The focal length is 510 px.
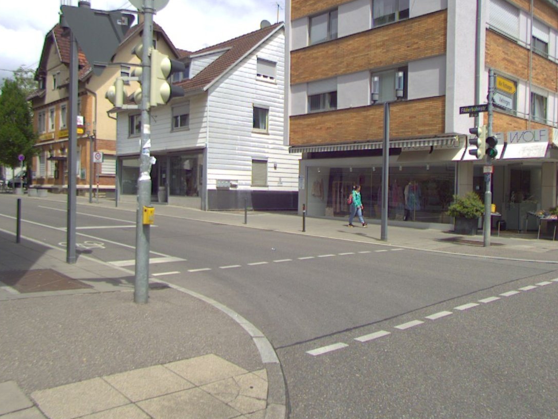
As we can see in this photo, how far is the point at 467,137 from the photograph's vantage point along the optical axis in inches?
699

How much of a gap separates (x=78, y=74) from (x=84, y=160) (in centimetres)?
2970

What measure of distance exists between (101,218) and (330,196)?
10685 millimetres

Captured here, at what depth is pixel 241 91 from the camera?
2645 centimetres

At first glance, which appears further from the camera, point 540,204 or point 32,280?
point 540,204

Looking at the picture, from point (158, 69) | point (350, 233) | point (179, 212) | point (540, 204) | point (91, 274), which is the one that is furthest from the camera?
point (179, 212)

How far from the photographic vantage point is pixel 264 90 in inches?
1088

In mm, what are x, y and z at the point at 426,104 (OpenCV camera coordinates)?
(5073, -3509, 17780)

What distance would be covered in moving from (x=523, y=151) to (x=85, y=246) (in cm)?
1319

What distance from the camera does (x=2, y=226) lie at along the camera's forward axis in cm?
1417

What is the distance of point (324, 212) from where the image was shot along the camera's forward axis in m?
24.0

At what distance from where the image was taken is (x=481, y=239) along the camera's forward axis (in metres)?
15.6

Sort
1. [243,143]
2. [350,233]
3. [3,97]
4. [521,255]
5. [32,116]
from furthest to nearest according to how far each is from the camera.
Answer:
[32,116], [3,97], [243,143], [350,233], [521,255]

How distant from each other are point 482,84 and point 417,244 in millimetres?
7308

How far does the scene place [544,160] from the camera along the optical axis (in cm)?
1812

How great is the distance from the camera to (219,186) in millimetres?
25699

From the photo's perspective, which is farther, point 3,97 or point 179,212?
point 3,97

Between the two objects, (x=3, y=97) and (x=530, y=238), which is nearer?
(x=530, y=238)

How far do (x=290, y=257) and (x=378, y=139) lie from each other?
33.6 ft

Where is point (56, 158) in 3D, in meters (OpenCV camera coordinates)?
(-17.32, -3.84, 38.25)

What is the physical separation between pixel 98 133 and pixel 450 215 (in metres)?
26.3

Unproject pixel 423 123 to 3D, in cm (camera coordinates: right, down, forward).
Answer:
(498, -287, 1790)

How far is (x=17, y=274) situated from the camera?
7.06 metres
